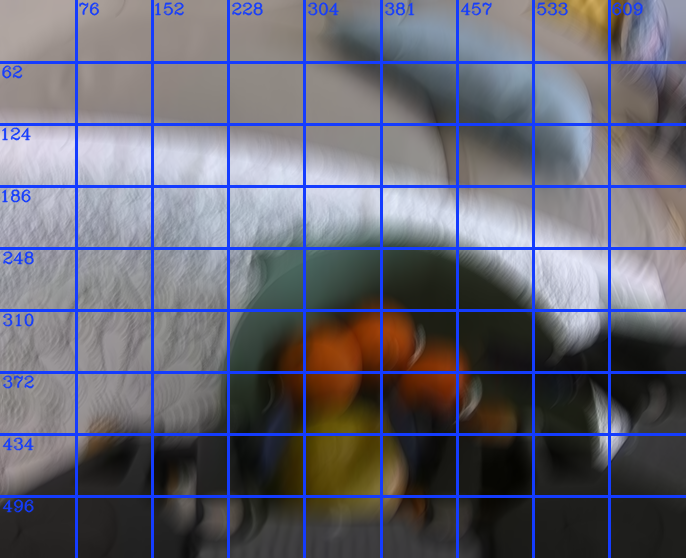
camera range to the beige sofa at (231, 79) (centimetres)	43.6
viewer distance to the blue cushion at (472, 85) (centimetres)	49.0
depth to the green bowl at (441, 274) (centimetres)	22.8
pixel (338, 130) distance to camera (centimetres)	43.4
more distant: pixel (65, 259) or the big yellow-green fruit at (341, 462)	pixel (65, 259)
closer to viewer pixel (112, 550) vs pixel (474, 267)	pixel (112, 550)
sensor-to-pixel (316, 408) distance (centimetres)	18.9
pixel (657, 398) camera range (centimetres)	10.2
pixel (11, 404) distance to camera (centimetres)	16.0
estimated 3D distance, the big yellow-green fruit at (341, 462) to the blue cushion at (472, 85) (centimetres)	52.6
